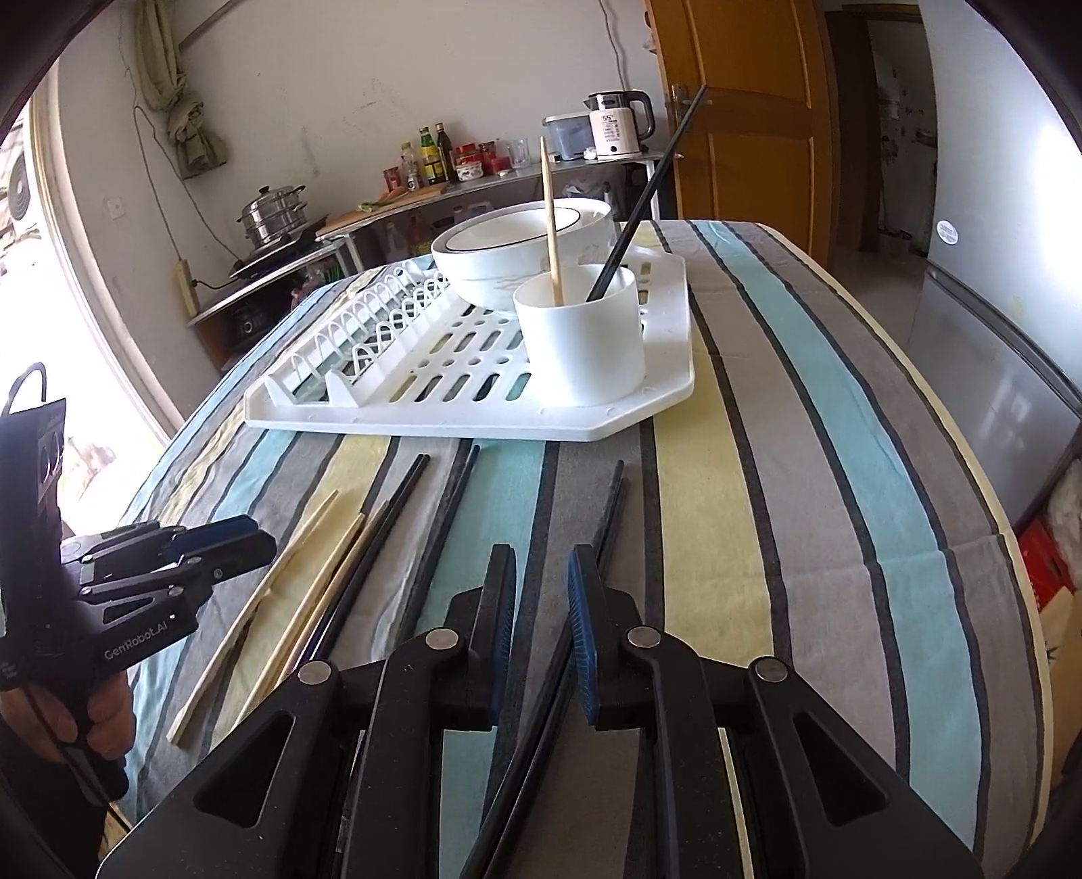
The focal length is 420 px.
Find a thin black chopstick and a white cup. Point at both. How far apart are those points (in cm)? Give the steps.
Thin black chopstick: pixel (617, 254), depth ≈ 21.6 cm
White cup: pixel (587, 355), depth ≈ 20.6 cm
Difference across the image ≈ 6.7 cm
Depth difference = 21.6 - 20.6 = 1.0 cm
Total distance = sqrt(difference across the image^2 + depth difference^2) = sqrt(6.7^2 + 1.0^2) = 6.8 cm
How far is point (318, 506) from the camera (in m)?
0.23
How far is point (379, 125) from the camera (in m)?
1.17
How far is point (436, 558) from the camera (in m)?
0.19
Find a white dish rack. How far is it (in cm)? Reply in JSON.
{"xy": [404, 358], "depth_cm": 32.3}
